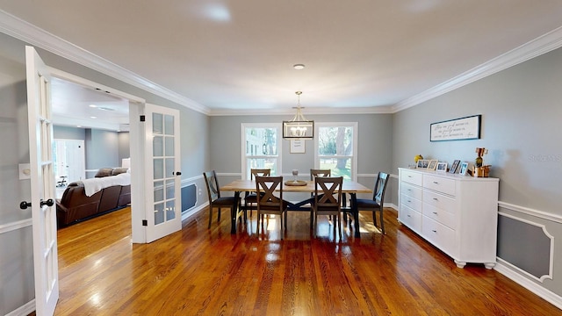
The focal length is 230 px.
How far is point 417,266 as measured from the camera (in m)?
2.73

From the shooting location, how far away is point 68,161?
26.0ft

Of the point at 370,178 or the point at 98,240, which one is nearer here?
the point at 98,240

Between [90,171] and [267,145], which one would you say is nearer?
[267,145]

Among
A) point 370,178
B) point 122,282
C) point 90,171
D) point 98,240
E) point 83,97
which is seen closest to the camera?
point 122,282

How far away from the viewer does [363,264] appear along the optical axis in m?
2.77

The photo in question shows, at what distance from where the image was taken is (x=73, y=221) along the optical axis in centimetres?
423

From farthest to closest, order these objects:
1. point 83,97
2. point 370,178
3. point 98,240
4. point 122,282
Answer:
point 370,178 → point 83,97 → point 98,240 → point 122,282

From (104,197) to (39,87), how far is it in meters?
3.63

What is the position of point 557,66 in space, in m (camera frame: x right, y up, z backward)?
(2.45, 0.81, -2.07)

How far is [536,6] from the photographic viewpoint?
1633 millimetres

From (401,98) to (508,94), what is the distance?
2010mm

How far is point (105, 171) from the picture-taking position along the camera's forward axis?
269 inches

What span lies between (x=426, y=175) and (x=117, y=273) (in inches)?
161

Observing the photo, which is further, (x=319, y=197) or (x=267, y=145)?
(x=267, y=145)

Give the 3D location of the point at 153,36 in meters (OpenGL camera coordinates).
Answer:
(-1.12, 1.06, -2.04)

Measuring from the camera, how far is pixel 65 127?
760 centimetres

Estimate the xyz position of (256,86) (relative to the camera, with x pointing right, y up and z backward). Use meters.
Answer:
(-0.37, 1.10, -3.59)

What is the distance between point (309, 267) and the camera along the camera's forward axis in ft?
8.87

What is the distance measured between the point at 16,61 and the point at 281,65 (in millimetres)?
2298

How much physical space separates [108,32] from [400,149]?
16.8 ft

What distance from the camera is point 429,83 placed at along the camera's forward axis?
11.5ft

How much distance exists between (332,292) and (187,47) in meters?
2.74
